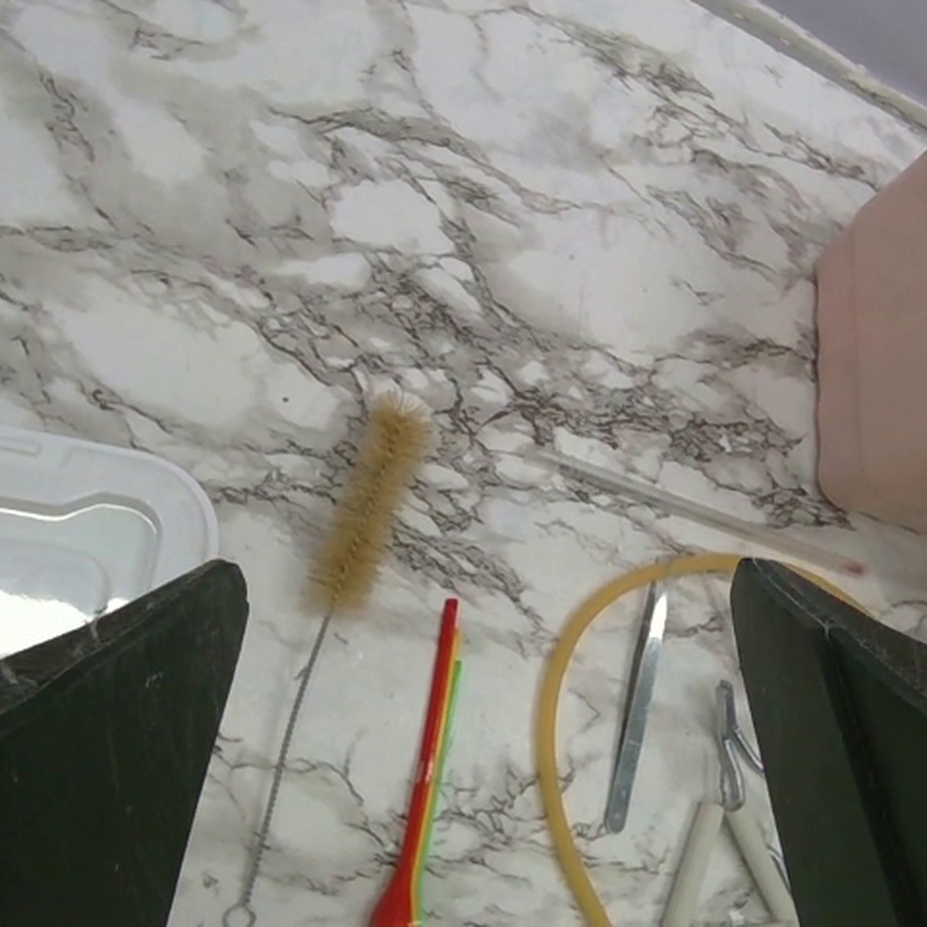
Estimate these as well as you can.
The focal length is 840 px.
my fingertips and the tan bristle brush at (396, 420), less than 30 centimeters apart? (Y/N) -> Y
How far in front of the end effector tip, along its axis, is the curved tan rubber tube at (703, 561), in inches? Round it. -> 6 inches along the approach axis.
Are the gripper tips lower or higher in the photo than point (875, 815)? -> In the photo, the gripper tips appear higher than point (875, 815).
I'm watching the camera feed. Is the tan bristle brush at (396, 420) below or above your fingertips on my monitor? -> In the photo, the tan bristle brush at (396, 420) is above the fingertips.
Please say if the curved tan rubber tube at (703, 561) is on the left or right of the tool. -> right
